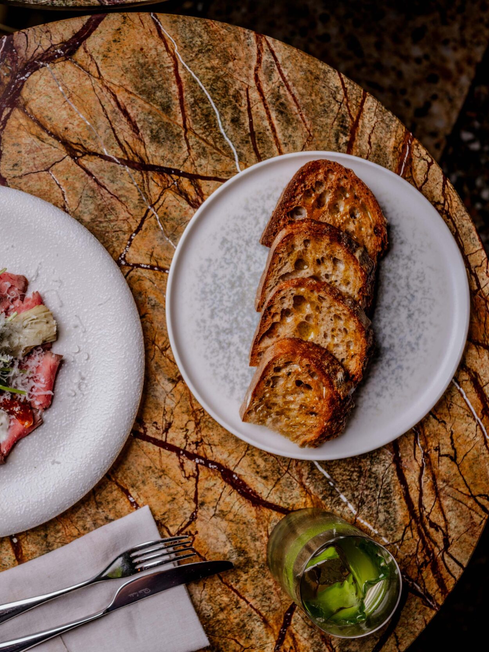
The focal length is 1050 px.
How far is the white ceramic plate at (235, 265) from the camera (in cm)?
86.1
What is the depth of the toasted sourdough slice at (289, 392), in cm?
83.7
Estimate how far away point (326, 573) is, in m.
0.808
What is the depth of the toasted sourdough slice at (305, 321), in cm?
84.1
